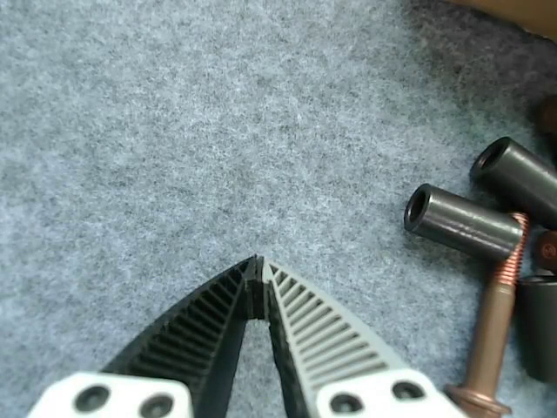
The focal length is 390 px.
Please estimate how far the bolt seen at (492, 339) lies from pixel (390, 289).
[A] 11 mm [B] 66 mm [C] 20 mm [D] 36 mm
D
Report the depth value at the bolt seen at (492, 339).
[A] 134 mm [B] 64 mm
A
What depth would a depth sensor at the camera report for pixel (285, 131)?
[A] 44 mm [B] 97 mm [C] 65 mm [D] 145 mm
D
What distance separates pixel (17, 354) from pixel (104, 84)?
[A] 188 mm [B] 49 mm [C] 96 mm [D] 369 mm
C
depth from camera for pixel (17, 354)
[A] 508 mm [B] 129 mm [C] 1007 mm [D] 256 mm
B
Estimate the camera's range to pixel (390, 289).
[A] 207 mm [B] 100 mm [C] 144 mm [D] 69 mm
C
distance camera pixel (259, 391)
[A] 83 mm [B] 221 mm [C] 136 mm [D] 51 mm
C
